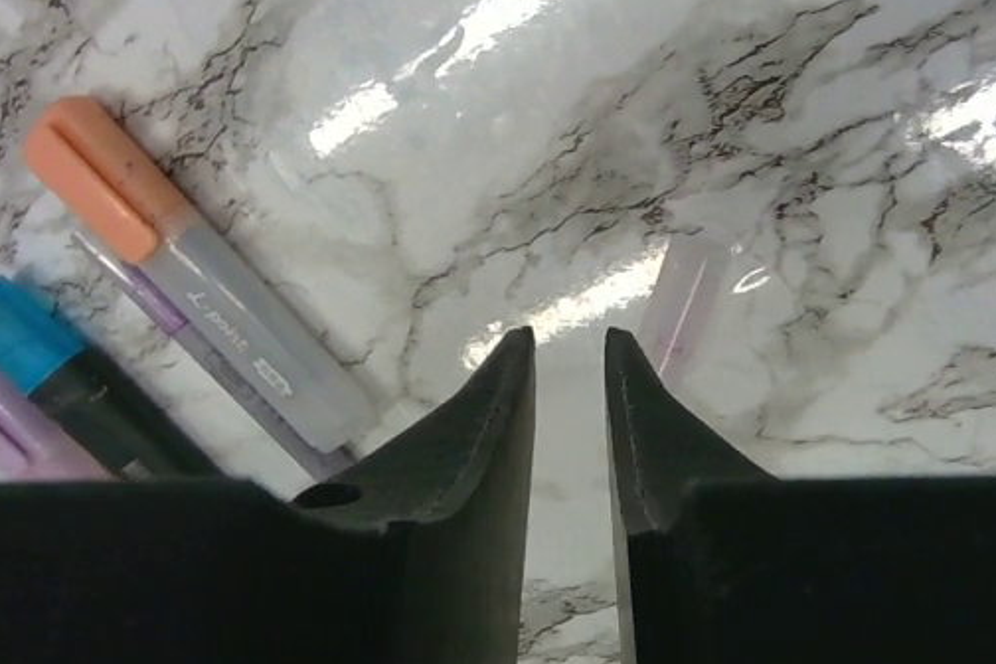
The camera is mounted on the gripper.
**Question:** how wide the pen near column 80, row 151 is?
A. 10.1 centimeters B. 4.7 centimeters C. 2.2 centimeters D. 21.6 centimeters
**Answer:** C

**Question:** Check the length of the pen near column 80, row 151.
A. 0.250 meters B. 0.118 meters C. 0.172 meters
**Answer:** B

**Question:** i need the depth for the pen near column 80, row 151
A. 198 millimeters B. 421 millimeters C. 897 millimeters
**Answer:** A

